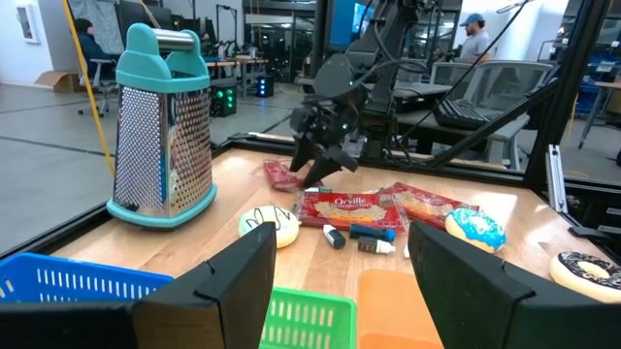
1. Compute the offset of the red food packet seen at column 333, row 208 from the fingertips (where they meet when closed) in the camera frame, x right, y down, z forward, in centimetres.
(2.3, 3.2, 40.3)
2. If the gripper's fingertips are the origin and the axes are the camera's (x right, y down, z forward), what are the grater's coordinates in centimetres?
(-20.3, -0.6, 29.9)
